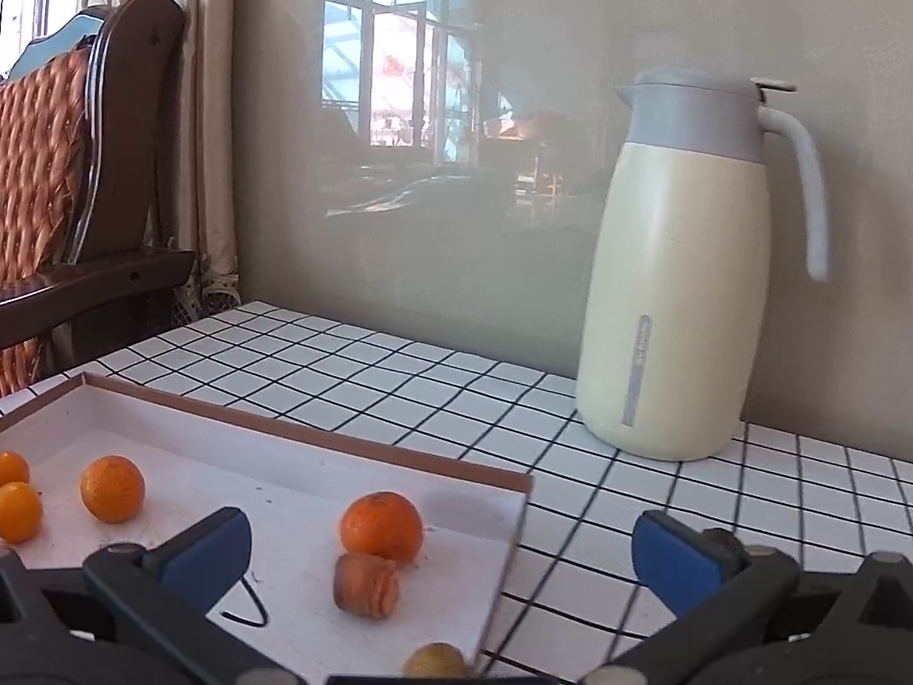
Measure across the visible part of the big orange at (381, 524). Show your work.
True size ≈ 4.1 cm
Edges: (343, 516), (423, 533)
Size in pixels = sqrt((423 - 343)^2 + (533 - 516)^2) = 82 px
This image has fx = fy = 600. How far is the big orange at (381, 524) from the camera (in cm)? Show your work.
Distance = focal length * true size / size in pixels = 600 * 4.1 / 82 = 30.0 cm
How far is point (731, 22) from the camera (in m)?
0.397
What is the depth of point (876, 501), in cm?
35.1
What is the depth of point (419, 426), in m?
0.448
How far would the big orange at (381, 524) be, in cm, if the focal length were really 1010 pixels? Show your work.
Distance = focal length * true size / size in pixels = 1010 * 4.1 / 82 = 50.5 cm
